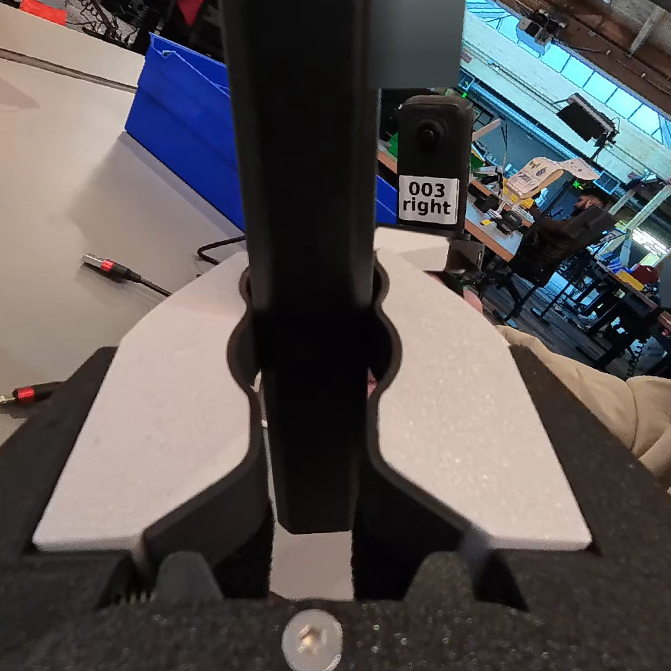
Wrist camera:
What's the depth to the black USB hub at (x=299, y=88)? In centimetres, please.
7.4 centimetres
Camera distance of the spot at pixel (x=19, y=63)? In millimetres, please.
480 millimetres
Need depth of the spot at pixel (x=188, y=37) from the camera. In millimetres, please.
2673 millimetres
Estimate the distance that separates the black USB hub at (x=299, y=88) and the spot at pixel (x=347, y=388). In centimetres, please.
6.1 centimetres
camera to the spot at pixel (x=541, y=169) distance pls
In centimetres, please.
258.7 centimetres
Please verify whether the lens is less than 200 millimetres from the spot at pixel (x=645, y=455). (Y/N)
N
